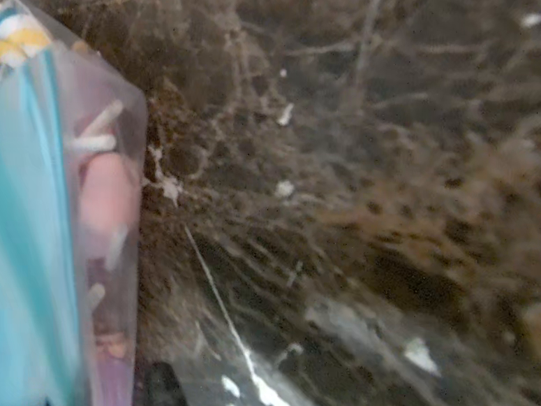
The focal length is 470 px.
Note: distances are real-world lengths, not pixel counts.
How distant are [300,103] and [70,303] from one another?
0.055 meters

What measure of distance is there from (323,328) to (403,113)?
42mm

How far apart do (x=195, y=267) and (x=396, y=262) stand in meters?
0.043

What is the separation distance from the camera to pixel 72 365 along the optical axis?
8.5 cm

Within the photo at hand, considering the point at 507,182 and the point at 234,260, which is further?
the point at 234,260

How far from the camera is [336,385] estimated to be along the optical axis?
4.20 inches

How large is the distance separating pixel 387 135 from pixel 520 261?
2.4cm

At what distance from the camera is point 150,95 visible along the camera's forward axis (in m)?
0.106

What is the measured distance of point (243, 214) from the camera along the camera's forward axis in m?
0.104

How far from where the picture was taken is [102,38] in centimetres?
10.8

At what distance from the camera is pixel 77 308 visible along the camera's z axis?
3.33 inches

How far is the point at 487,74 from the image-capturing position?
0.080 meters

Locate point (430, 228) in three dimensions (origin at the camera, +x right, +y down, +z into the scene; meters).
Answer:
(0.024, 0.003, 0.090)

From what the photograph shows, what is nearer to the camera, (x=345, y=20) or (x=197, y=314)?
(x=345, y=20)

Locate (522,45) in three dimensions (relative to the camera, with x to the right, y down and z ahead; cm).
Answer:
(3.3, -2.1, 7.7)

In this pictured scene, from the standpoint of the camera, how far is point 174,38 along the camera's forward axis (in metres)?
0.099

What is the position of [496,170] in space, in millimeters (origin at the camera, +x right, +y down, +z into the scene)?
(31, -5, 83)

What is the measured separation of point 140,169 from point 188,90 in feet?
0.070

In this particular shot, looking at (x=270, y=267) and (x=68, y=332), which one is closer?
(x=68, y=332)

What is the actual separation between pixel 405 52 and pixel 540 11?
16 millimetres

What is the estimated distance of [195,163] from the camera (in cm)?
10.6
